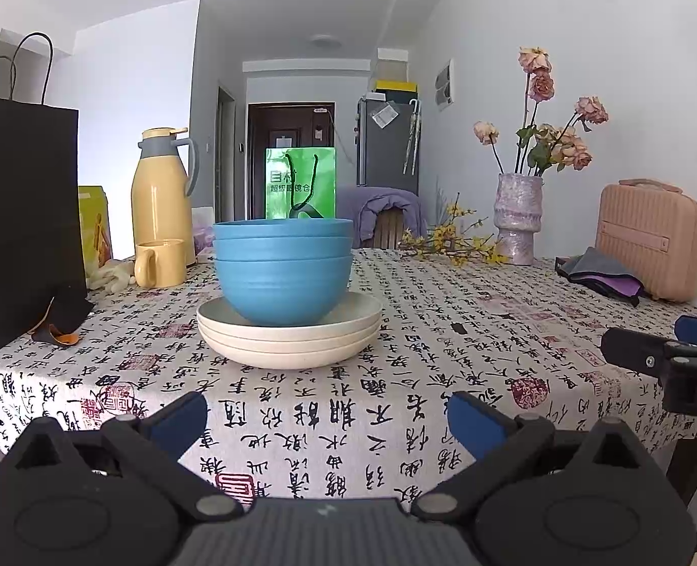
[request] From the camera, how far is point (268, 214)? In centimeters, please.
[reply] 91.7 centimeters.
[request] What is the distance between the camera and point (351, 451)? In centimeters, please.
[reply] 29.3 centimeters.
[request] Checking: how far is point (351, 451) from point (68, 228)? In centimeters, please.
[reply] 54.3 centimeters.
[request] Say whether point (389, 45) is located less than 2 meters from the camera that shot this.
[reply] No.
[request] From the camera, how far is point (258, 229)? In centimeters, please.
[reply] 33.4 centimeters.
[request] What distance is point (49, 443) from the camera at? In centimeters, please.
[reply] 6.6 centimeters.
